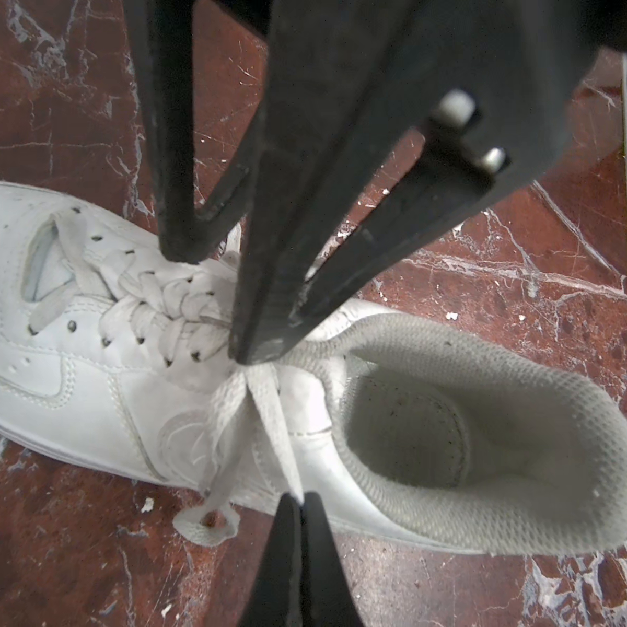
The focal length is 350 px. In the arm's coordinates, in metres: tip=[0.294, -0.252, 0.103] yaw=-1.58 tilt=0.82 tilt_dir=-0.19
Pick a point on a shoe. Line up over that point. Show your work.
Shoe: at (455, 447)
Spot straight below the gripper: (264, 482)
Error right in the image: about 0.092 m
Error up in the image: about 0.015 m
Image right, in the arm's axes = (cos(yaw), sin(yaw)) = (cos(-1.58), sin(-1.58)) = (-0.009, -1.000)
Image up, in the arm's axes = (-sin(yaw), cos(yaw)) = (1.000, -0.009)
Move = error right * image right + error up * image up = 0.092 * (-0.009, -1.000) + 0.015 * (1.000, -0.009) = (0.014, -0.092) m
Target = tip + move = (0.294, -0.252) + (0.014, -0.092) = (0.308, -0.344) m
Distance to move = sqrt(0.014^2 + (-0.092)^2) = 0.093 m
Lined up before moving (within 0.02 m)? 0.093 >= 0.02, so no
